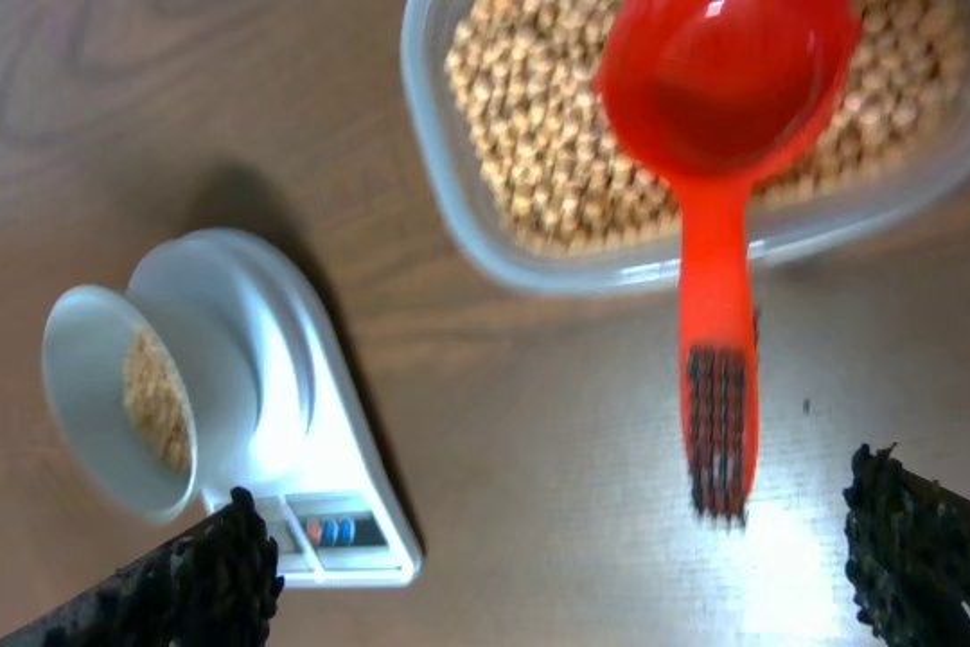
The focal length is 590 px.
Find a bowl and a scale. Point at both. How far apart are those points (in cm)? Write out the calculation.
Bowl: at (123, 466), depth ≈ 32.0 cm
Scale: at (311, 469), depth ≈ 32.9 cm
Gap in the image plane ≈ 10.2 cm
Depth gap = 32.9 − 32.0 = 0.9 cm
Distance = √(gap in the image plane² + depth gap²) = √(10.2² + 0.9²) = 10.2 cm
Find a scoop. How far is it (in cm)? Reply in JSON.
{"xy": [721, 78], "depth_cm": 16.8}
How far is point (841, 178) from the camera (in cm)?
15.8
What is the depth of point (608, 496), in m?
0.28
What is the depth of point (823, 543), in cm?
23.8
